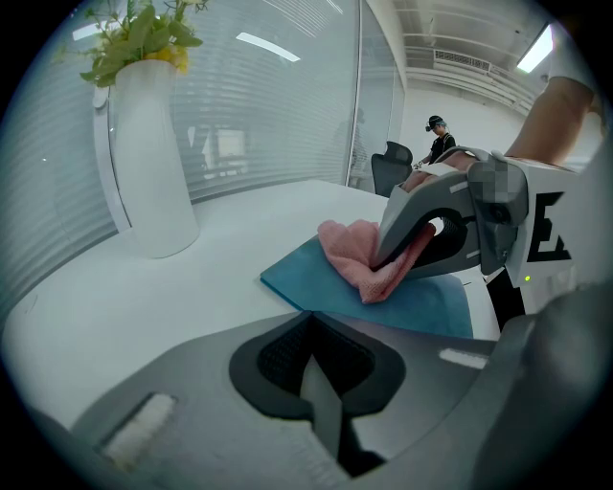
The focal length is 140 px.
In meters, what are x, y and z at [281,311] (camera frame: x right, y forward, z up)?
(-0.022, 0.118, -0.060)

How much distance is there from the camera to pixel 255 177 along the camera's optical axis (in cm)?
44.6

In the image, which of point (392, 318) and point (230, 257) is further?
point (230, 257)

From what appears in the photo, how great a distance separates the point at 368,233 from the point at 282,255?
0.352ft

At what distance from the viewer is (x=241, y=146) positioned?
36.5 centimetres

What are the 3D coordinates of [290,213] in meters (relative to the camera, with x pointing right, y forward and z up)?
(-0.033, 0.295, 0.060)

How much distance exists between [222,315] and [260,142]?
0.494m

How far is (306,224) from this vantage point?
26.2 centimetres

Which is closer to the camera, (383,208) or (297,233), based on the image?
(297,233)

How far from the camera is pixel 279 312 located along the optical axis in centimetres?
11.7

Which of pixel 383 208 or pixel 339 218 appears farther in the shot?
pixel 383 208

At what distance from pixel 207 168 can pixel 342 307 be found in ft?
1.449

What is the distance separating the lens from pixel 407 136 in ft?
6.509

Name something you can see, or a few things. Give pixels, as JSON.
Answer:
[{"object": "tall white vase", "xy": [154, 162]}]

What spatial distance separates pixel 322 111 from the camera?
1.732ft

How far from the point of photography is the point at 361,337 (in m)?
0.065

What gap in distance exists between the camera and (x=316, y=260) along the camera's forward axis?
0.552 feet

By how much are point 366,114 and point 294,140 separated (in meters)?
0.963
